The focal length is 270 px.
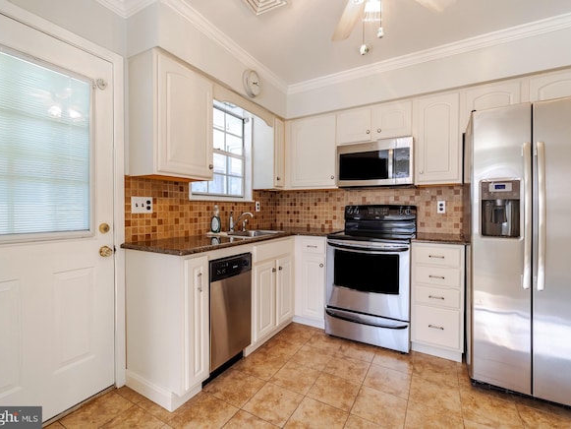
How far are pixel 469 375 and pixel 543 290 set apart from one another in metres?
0.77

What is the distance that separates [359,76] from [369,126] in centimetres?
49

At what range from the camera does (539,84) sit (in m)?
2.01

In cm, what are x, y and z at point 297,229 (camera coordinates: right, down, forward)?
(13, 17, 299)

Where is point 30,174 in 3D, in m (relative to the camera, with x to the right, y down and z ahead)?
(-1.30, -0.20, 1.40)

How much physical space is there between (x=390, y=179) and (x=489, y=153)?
0.85 metres

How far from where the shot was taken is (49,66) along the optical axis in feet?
4.79

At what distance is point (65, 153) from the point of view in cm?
153

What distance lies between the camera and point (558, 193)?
152cm

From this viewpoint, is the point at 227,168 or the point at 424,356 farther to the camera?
the point at 227,168

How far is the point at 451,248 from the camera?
2.07 meters

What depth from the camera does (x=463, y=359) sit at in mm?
2103

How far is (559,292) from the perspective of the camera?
1529 millimetres

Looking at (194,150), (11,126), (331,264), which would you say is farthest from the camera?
(331,264)

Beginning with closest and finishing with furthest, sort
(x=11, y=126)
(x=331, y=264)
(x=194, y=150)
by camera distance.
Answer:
1. (x=11, y=126)
2. (x=194, y=150)
3. (x=331, y=264)

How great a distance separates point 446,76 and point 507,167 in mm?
1065

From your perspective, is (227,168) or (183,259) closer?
(183,259)

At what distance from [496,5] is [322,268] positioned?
228 centimetres

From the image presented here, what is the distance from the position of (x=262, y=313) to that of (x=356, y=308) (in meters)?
0.82

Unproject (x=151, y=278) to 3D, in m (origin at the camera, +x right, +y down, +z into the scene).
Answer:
(-0.81, 0.39, 1.66)

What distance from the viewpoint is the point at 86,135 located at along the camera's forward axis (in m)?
1.62

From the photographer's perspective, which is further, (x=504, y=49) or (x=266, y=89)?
(x=266, y=89)

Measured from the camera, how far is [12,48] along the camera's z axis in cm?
133
